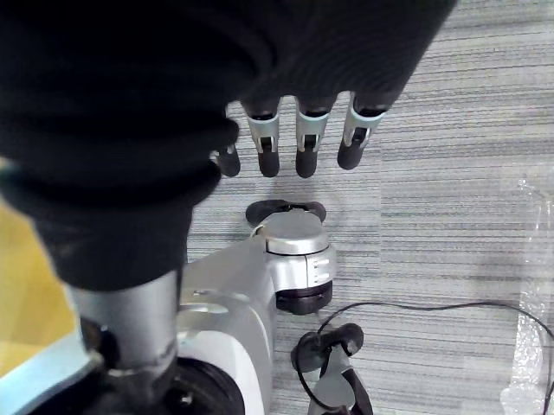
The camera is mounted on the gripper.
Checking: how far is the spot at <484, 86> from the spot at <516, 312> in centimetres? 46.6
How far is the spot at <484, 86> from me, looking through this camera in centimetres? 52.8
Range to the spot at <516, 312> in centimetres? 56.2
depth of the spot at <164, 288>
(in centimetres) 7.8
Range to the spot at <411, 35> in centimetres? 7.0
